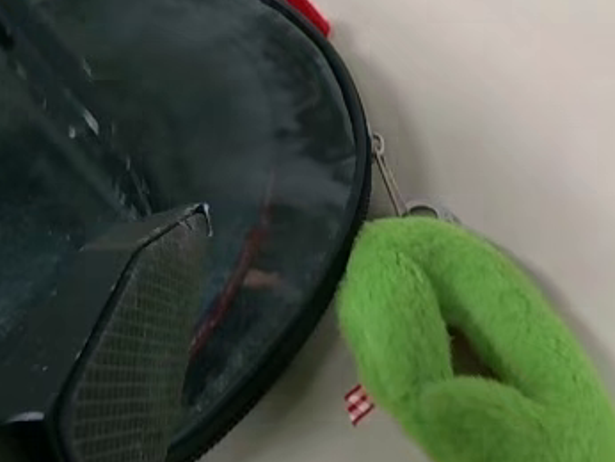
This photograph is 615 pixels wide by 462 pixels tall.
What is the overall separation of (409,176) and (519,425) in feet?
0.284

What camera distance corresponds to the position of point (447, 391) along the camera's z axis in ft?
0.497

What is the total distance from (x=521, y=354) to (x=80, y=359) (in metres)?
0.117

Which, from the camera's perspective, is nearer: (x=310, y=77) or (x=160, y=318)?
(x=160, y=318)

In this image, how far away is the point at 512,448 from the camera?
146mm

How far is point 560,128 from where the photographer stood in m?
0.210

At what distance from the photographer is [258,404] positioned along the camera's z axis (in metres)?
0.182

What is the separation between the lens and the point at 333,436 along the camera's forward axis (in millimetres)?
174

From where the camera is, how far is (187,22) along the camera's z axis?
22.3cm

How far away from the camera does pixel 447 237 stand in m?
0.175

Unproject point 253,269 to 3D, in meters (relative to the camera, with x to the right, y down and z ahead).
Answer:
(-0.013, 0.009, 0.178)

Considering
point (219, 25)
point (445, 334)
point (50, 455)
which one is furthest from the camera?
point (219, 25)

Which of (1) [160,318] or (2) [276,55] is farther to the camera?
(2) [276,55]

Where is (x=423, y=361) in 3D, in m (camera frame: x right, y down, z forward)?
(0.026, 0.029, 0.156)

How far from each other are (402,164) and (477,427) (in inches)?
3.54

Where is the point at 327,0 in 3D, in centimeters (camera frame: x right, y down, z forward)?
(0.8, -8.4, 25.0)

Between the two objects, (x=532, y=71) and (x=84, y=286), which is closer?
(x=84, y=286)

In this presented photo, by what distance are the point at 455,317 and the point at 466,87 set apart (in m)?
0.088

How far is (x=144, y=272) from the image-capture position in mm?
79

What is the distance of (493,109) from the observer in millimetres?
217

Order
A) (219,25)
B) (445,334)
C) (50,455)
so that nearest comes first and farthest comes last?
1. (50,455)
2. (445,334)
3. (219,25)

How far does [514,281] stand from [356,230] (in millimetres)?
42

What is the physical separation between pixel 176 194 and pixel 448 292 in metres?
0.078
